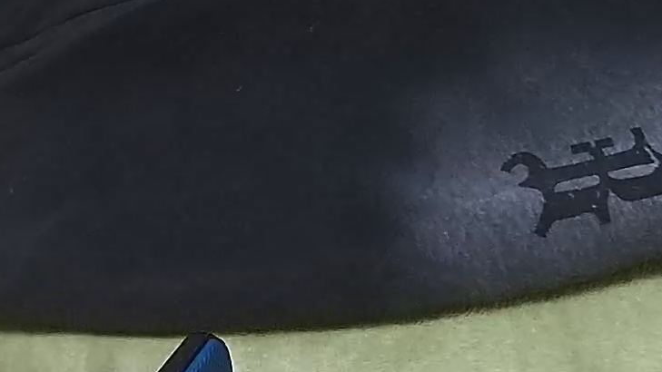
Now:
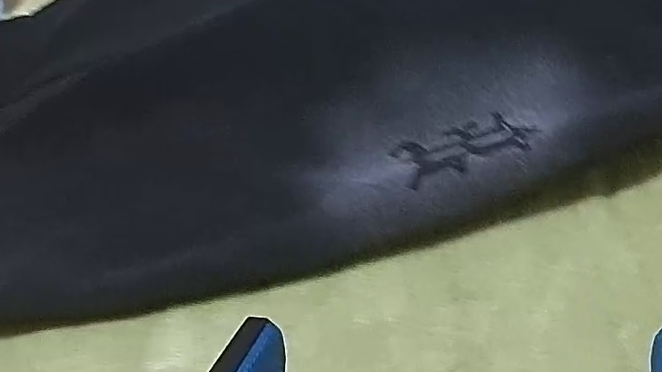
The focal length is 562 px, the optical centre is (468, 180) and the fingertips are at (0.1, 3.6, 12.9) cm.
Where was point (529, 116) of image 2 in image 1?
out of view
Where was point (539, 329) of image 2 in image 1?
out of view
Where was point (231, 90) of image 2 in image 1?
[300, 52]
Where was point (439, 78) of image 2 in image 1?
[566, 72]
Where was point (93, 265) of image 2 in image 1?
[124, 264]
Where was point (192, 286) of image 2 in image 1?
[244, 312]
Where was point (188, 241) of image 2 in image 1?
[241, 253]
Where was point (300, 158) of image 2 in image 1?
[389, 157]
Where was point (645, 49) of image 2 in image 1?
out of view
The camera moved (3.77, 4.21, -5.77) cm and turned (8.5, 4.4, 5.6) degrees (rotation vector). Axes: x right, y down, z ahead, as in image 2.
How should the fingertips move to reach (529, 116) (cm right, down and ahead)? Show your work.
In image 1: out of view, so can't triangulate
Estimated depth ≈ 28.6 cm
Right of the camera = (x - centre x) * depth / focal length = (529 - 468) * 28.6 / 562 = 3.1 cm
Down from the camera = (y - centre y) * depth / focal length = (116 - 180) * 28.6 / 562 = -3.3 cm
Offset = (right, down, depth) - fingertips = (3.1, -3.3, 28.6) - (0.1, 3.6, 12.9) = (3.0, -6.9, 15.7) cm
Between the fingers? no
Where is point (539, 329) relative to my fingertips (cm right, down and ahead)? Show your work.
In image 1: out of view, so can't triangulate
Estimated depth ≈ 22.5 cm
Right of the camera ≈ 2.9 cm
Down from the camera ≈ 6.2 cm
Offset = (right, down, depth) - fingertips = (2.9, 6.2, 22.5) - (0.1, 3.6, 12.9) = (2.8, 2.6, 9.6) cm
Between the fingers? no
